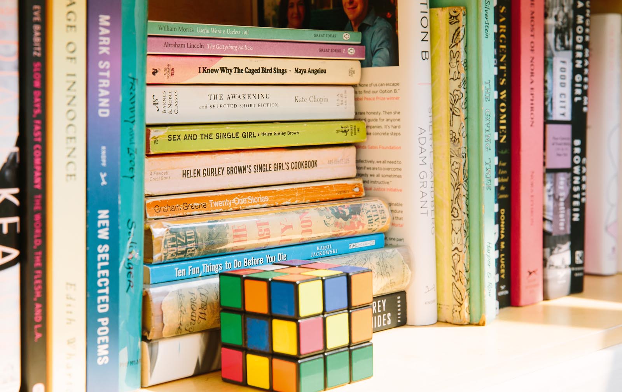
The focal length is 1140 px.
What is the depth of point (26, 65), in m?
0.747
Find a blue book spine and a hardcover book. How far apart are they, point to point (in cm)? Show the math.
Blue book spine: at (258, 259), depth ~ 88.5 cm
Hardcover book: at (449, 161), depth ~ 96.1 cm
Offset across the image ~ 17.6 cm
Depth offset = 96.1 - 88.5 = 7.6 cm
Total distance = sqrt(offset across the image**2 + depth offset**2) = sqrt(17.6**2 + 7.6**2) = 19.2 cm
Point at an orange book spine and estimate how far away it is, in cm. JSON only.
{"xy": [251, 198], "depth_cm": 90.5}
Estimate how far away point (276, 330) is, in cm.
80.0
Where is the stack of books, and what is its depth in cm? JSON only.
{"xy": [248, 174], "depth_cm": 91.2}
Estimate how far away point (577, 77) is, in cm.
105.2
